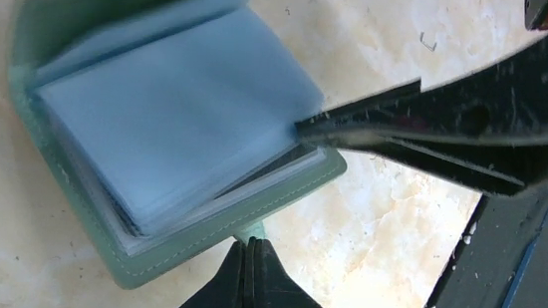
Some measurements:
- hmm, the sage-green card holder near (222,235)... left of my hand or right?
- left
